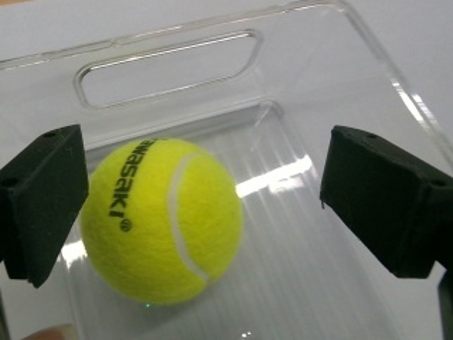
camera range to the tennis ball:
0.108 m.
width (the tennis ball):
0.062 m.
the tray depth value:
0.206 m.
